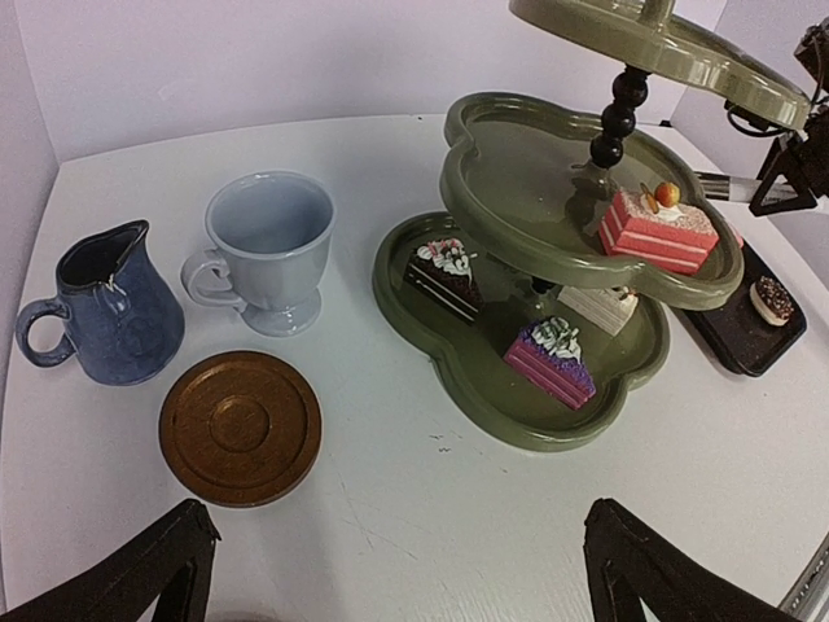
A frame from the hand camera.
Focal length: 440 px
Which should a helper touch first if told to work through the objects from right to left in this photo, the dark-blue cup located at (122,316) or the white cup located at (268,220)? the white cup
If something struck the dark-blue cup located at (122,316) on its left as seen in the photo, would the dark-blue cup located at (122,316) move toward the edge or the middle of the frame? the middle
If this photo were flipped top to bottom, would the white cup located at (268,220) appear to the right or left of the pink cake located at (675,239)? left
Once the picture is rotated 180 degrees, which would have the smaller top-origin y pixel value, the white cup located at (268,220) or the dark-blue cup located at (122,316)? the dark-blue cup
